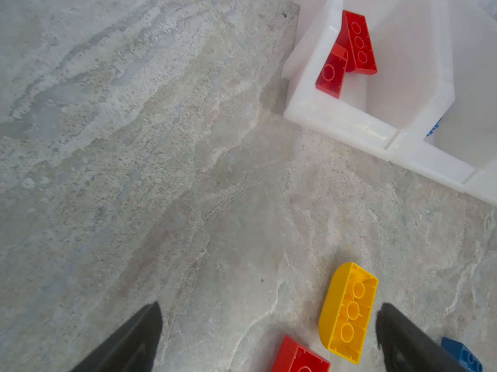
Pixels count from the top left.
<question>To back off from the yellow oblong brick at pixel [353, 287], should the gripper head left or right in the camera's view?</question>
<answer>left</answer>
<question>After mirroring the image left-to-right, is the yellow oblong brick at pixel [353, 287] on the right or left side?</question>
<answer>left</answer>
